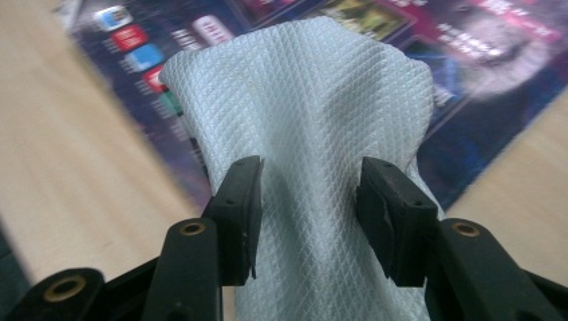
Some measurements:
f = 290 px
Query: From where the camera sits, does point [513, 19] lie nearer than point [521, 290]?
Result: No
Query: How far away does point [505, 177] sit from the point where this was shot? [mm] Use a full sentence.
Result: The distance from the camera to point [505, 177] is 127 mm.
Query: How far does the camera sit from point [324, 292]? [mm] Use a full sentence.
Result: Relative to the camera, point [324, 292] sits at a depth of 82 mm.
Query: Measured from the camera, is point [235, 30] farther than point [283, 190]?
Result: Yes
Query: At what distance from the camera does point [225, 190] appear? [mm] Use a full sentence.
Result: Point [225, 190] sits 74 mm from the camera.
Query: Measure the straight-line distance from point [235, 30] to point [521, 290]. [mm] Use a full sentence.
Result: The segment joining point [235, 30] and point [521, 290] has a length of 145 mm.
